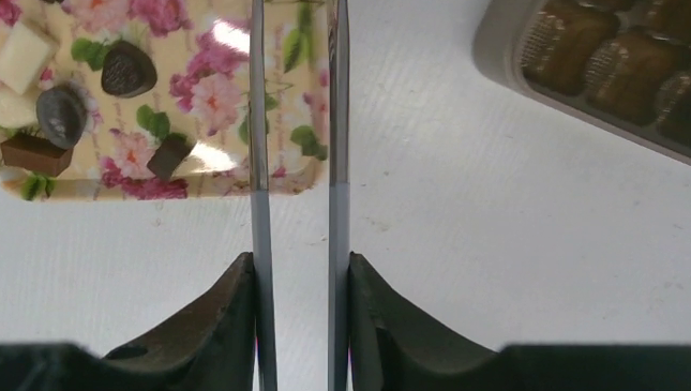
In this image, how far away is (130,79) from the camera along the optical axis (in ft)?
0.83

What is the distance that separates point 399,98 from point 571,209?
0.14 meters

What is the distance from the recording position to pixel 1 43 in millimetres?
257

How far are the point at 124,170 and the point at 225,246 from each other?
84mm

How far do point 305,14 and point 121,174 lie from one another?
0.15 meters

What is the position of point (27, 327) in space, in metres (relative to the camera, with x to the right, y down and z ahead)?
(-0.248, 0.103, 0.337)

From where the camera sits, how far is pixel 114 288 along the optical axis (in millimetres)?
328

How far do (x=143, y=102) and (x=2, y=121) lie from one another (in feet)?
0.27

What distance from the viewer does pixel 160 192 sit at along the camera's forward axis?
287 mm

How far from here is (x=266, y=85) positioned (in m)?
0.28

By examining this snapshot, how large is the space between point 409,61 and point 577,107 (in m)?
0.09

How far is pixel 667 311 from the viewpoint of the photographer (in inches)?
14.16

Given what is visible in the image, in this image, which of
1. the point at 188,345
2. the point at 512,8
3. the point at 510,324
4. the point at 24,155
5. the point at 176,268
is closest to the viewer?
the point at 188,345

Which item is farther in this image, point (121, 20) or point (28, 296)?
point (28, 296)

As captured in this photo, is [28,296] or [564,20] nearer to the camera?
[564,20]

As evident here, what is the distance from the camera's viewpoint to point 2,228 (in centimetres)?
30.5

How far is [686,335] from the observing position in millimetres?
370

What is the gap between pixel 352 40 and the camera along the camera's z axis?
0.898 ft

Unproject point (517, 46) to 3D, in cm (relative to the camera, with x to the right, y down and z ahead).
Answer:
(8.0, -7.0, 22.4)

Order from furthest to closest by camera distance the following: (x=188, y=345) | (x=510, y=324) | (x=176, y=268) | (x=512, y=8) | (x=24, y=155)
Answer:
(x=510, y=324) → (x=176, y=268) → (x=24, y=155) → (x=512, y=8) → (x=188, y=345)

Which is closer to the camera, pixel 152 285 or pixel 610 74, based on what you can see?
pixel 610 74

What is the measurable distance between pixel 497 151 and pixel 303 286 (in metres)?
0.16

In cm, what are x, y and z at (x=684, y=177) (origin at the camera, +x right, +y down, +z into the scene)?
(22.1, -1.2, 32.0)
